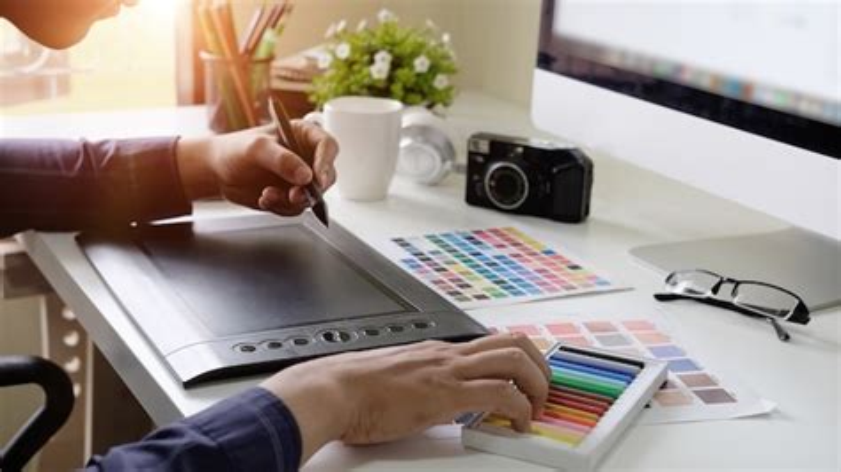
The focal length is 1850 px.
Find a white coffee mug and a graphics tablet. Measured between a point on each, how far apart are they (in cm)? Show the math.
White coffee mug: at (362, 142), depth: about 178.7 cm
Graphics tablet: at (263, 293), depth: about 151.9 cm
Gap in the image plane: about 15.6 cm
Depth gap = 178.7 - 151.9 = 26.8 cm
Total distance = sqrt(gap in the image plane^2 + depth gap^2) = sqrt(15.6^2 + 26.8^2) = 31.0 cm
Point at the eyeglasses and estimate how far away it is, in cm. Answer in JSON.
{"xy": [737, 297], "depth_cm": 155.8}
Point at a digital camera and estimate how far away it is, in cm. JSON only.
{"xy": [529, 178], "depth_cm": 176.3}
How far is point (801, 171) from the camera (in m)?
1.51
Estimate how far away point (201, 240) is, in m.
1.66
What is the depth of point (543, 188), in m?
1.76
